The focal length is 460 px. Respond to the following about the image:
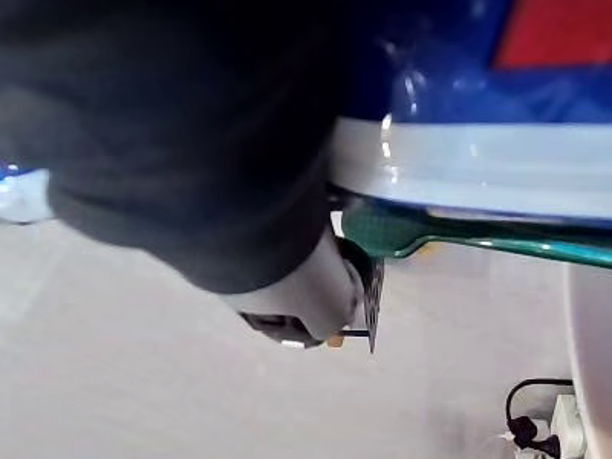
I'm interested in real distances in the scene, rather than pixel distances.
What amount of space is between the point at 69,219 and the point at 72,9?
0.033 meters

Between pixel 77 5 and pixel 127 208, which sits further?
pixel 127 208

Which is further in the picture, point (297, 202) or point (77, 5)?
point (297, 202)

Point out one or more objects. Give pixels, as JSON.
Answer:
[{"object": "toothbrush handle", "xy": [551, 254]}]

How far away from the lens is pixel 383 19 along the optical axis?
0.063 m

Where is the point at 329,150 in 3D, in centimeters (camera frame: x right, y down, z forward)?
(0.4, -1.2, 7.2)

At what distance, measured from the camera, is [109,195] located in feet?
0.211

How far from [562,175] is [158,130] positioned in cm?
4.8

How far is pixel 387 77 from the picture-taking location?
0.212ft

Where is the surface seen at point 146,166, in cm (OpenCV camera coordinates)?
(-1.9, -0.8, 6.0)

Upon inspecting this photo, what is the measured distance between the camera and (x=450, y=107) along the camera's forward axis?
61 millimetres

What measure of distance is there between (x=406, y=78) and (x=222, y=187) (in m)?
0.029

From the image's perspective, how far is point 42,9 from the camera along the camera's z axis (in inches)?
1.80

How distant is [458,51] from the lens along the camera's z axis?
0.059m

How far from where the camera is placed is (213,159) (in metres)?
0.059

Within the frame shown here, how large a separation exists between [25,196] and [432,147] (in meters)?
0.159

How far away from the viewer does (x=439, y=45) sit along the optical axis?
6.1 cm
